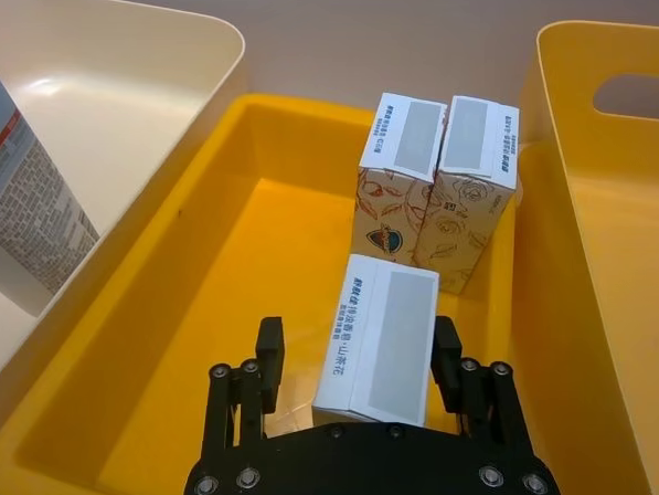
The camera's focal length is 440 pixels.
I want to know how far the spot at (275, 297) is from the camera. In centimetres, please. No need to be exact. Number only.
27
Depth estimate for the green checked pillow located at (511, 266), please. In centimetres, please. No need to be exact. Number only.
Green checked pillow not visible
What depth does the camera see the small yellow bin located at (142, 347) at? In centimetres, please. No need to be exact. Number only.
22
